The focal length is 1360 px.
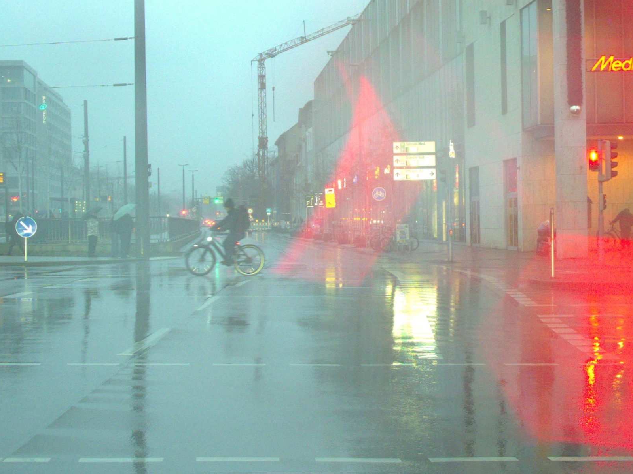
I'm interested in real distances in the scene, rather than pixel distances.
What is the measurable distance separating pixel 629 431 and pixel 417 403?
4764 cm

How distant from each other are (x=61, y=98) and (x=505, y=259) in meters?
23.6

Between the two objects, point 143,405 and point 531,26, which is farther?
point 531,26

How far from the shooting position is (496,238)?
5837 centimetres

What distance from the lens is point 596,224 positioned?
148 feet

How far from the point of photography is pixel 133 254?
146 ft

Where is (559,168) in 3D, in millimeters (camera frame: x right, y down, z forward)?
(9094, -2552, 50942)

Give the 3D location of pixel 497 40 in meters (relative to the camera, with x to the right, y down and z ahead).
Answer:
(7.58, -8.18, 56.92)

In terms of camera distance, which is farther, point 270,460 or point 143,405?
point 143,405

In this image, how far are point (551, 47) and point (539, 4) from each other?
6.97ft

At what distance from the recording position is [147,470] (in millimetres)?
7780

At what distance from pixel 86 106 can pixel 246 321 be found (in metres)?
11.2

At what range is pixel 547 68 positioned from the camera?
4865 centimetres

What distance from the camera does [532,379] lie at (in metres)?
50.9

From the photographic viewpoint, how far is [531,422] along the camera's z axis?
56.1 metres

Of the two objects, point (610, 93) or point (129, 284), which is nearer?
point (129, 284)

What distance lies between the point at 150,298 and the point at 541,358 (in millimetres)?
15350

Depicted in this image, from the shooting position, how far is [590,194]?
45126 millimetres

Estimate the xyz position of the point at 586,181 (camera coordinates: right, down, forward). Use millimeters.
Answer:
(8976, -1836, 45128)

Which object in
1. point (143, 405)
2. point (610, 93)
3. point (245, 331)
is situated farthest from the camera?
point (610, 93)

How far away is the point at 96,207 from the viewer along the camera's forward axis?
3954cm

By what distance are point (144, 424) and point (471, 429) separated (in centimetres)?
4808

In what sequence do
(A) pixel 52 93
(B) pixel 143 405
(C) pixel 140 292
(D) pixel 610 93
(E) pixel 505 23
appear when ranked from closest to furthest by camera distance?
(B) pixel 143 405
(A) pixel 52 93
(C) pixel 140 292
(D) pixel 610 93
(E) pixel 505 23
